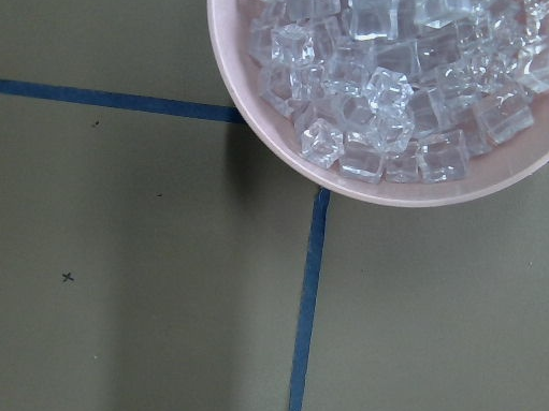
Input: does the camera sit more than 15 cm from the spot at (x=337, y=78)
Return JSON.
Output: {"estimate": true}
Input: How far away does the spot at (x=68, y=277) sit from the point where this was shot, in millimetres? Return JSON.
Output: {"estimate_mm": 350}
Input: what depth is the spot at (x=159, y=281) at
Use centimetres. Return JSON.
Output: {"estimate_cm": 34.5}
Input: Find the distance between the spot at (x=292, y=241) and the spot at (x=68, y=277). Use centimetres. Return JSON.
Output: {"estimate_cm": 15.8}
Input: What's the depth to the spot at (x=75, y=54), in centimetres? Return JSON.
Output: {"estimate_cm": 34.8}
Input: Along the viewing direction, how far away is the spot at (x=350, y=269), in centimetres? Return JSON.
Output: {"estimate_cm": 33.7}
